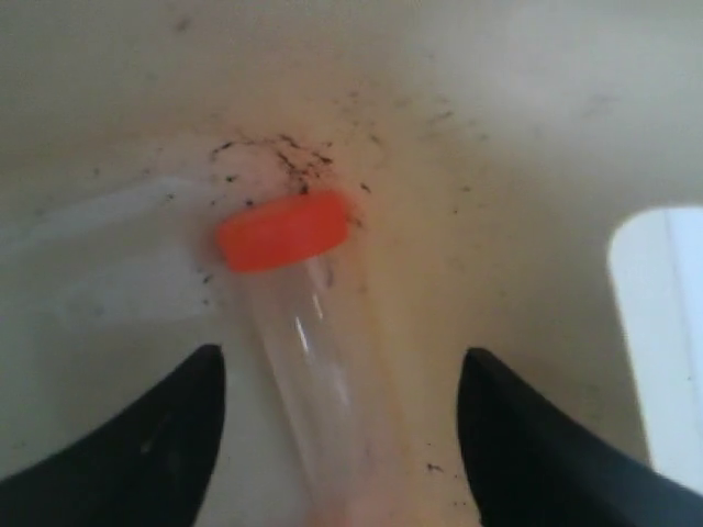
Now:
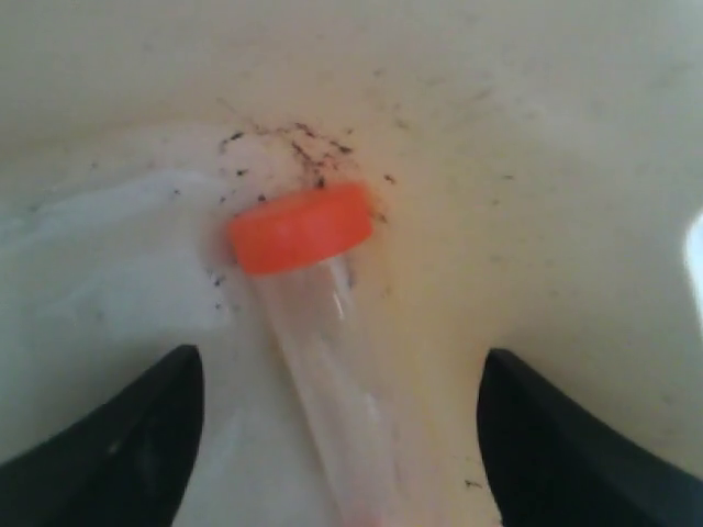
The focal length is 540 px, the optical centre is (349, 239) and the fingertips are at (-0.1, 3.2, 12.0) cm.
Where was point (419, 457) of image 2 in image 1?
[388, 444]
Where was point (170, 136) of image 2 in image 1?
[165, 146]
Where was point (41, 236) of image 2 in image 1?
[43, 239]
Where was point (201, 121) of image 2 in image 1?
[194, 133]
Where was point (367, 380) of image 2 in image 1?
[341, 374]
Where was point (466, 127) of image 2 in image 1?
[428, 146]
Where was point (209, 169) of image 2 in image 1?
[201, 176]
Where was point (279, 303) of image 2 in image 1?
[262, 300]
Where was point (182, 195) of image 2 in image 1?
[176, 200]
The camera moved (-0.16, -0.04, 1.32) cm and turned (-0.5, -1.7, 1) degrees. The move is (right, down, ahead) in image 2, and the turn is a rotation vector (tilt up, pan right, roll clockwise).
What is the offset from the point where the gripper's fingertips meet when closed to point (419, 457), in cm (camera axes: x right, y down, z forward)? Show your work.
In image 1: (388, 444)
Lens distortion: small
Corrected for the turn = (388, 444) rotated by (0.5, 1.7, -1) degrees = (408, 438)
Shift in y = 438 − 457 = -19 px
Pixels from centre = 438 − 239 = 199 px
Depth = (focal length × move down − pixels from centre × move ahead) ÷ shift = (540 × (-0.04) − 199 × 1.32) ÷ (-19) = (-21.6 − 262.68) ÷ (-19) = -284.28 ÷ (-19) = 15.0 cm
Right of the camera = (x − centre x) × depth ÷ focal length = (419 − 349) × 15.0 ÷ 540 = 1.9 cm
Down from the camera = (y − centre y) × depth ÷ focal length = (457 − 239) × 15.0 ÷ 540 = 6.1 cm
From the fingertips = (right, down, depth) − fingertips = (1.9, 6.1, 15.0) − (-0.1, 3.2, 12.0) = (2.0, 2.9, 3.0) cm
If I closed now, would that point be between the fingertips? no
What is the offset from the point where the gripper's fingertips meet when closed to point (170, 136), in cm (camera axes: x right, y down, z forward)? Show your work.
In image 1: (165, 146)
Lens distortion: small
Corrected for the turn = (165, 146) rotated by (0.5, 1.7, -1) degrees = (181, 145)
Shift in x = 181 − 170 = 11 px
Pixels from centre = 181 − 349 = -168 px
Depth = (focal length × move right − pixels from centre × move ahead) ÷ shift = (540 × (-0.16) − (-168) × 1.32) ÷ 11 = (-86.4 − (-221.76)) ÷ 11 = 135.36 ÷ 11 = 12.3 cm
Right of the camera = (x − centre x) × depth ÷ focal length = (170 − 349) × 12.3 ÷ 540 = -4.1 cm
Down from the camera = (y − centre y) × depth ÷ focal length = (136 − 239) × 12.3 ÷ 540 = -2.3 cm
From the fingertips = (right, down, depth) − fingertips = (-4.1, -2.3, 12.3) − (-0.1, 3.2, 12.0) = (-4.0, -5.5, 0.3) cm
If I closed now, would that point be between the fingertips? no
